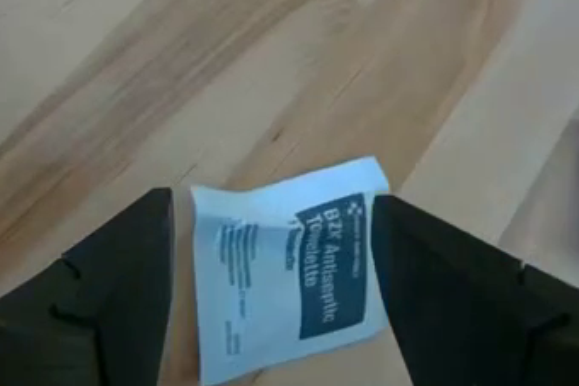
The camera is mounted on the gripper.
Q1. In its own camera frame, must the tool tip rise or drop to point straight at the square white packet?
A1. Down

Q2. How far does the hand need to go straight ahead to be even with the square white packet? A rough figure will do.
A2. 2 cm

